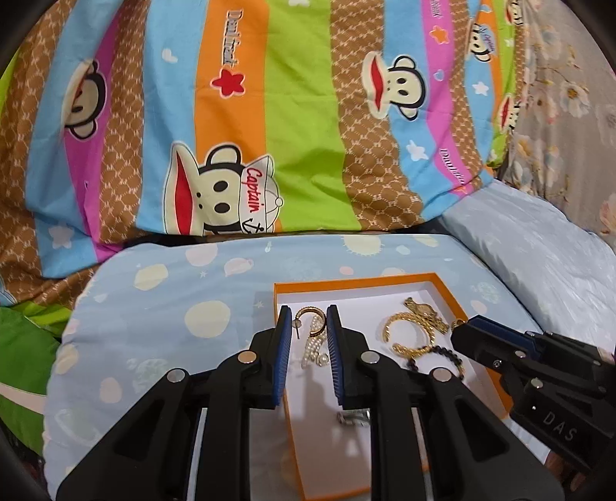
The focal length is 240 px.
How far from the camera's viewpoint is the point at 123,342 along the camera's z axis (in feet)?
0.597

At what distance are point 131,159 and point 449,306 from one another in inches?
22.74

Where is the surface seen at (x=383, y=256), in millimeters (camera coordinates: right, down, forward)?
(115, 9, 349)

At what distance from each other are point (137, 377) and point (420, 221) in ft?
1.693

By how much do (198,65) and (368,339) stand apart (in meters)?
0.510

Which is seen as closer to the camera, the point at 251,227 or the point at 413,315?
the point at 413,315

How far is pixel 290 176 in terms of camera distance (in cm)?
41.9

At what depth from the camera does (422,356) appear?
0.691 feet

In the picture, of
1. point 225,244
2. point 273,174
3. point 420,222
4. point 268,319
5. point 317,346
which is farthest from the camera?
point 420,222

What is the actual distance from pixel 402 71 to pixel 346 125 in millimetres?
261

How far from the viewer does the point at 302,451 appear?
0.443 feet

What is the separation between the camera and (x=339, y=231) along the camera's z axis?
0.440m

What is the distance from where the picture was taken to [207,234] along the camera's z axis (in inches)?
15.14

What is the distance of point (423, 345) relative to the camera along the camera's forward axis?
0.731ft

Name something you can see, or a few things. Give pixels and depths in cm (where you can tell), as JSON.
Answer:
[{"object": "bright striped cartoon-monkey quilt", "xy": [270, 135], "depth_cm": 39.1}, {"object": "gold hoop earring", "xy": [306, 309]}, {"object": "pale blue sheet", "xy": [162, 308], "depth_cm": 22.7}, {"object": "silver ring", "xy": [352, 418]}, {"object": "pale blue pillow", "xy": [539, 247]}, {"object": "orange tray", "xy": [440, 287], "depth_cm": 26.6}]

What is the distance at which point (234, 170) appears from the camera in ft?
1.257

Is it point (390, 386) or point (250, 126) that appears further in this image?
point (250, 126)

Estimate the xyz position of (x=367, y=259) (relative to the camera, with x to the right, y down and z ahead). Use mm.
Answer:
(86, 14, 337)
